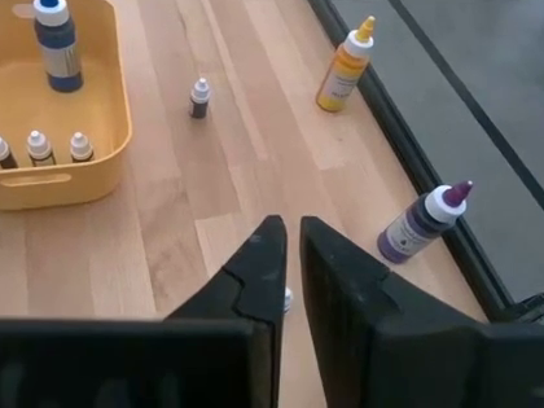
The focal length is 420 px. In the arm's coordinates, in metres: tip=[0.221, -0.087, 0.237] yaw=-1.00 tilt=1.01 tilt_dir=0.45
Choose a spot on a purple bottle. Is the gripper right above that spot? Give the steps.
Purple bottle: at (437, 209)
Spot straight below the gripper: (196, 400)
Offset right in the image ≈ 0.171 m
Offset up in the image ≈ 0.126 m
Image right, in the arm's axes = (cos(yaw), sin(yaw)) = (cos(-1.00), sin(-1.00)) = (0.540, -0.841)
Image up, in the arm's axes = (-sin(yaw), cos(yaw)) = (0.841, 0.540)
Move = offset right × image right + offset up × image up = 0.171 × (0.540, -0.841) + 0.126 × (0.841, 0.540) = (0.198, -0.076) m
Target = tip + move = (0.221, -0.087) + (0.198, -0.076) = (0.419, -0.163) m
Length of the move = √(0.198² + (-0.076)²) = 0.212 m
Lined up (within 0.02 m)? 0.212 ≥ 0.02, so no
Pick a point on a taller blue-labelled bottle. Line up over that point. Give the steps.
Taller blue-labelled bottle: at (55, 21)
Spot straight below the gripper: (196, 400)
Offset right in the image ≈ -0.153 m
Offset up in the image ≈ 0.276 m
Image right, in the arm's axes = (cos(yaw), sin(yaw)) = (cos(-1.00), sin(-1.00)) = (0.540, -0.841)
Image up, in the arm's axes = (-sin(yaw), cos(yaw)) = (0.841, 0.540)
Move = offset right × image right + offset up × image up = -0.153 × (0.540, -0.841) + 0.276 × (0.841, 0.540) = (0.149, 0.278) m
Target = tip + move = (0.221, -0.087) + (0.149, 0.278) = (0.370, 0.191) m
Length of the move = √(0.149² + 0.278²) = 0.315 m
Lined up already (within 0.02 m)? 0.315 ≥ 0.02, so no
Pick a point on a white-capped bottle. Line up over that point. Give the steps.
White-capped bottle: at (39, 149)
Spot straight below the gripper: (196, 400)
Offset right in the image ≈ -0.148 m
Offset up in the image ≈ 0.176 m
Image right, in the arm's axes = (cos(yaw), sin(yaw)) = (cos(-1.00), sin(-1.00)) = (0.540, -0.841)
Image up, in the arm's axes = (-sin(yaw), cos(yaw)) = (0.841, 0.540)
Move = offset right × image right + offset up × image up = -0.148 × (0.540, -0.841) + 0.176 × (0.841, 0.540) = (0.068, 0.220) m
Target = tip + move = (0.221, -0.087) + (0.068, 0.220) = (0.289, 0.133) m
Length of the move = √(0.068² + 0.220²) = 0.230 m
Lined up already (within 0.02 m)? 0.230 ≥ 0.02, so no
